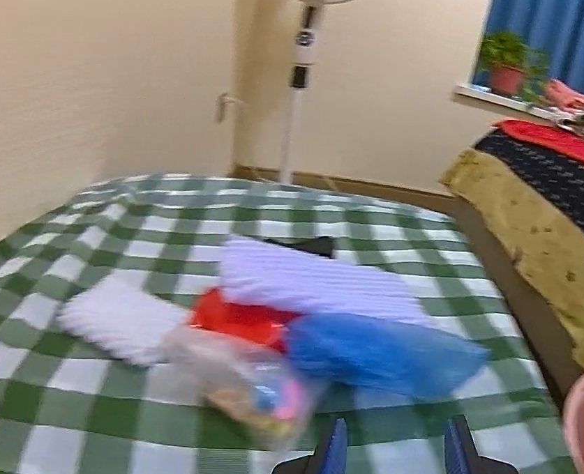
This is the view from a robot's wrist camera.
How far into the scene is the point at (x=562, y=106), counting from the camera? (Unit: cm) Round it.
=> approx. 151 centimetres
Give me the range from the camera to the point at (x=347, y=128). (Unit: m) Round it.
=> approx. 1.50 metres
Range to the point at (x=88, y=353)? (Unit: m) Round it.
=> approx. 0.24 metres
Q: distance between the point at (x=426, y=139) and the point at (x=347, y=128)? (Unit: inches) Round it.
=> approx. 11 inches
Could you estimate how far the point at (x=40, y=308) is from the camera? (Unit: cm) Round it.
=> approx. 27 centimetres
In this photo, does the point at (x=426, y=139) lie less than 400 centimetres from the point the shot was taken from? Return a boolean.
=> true
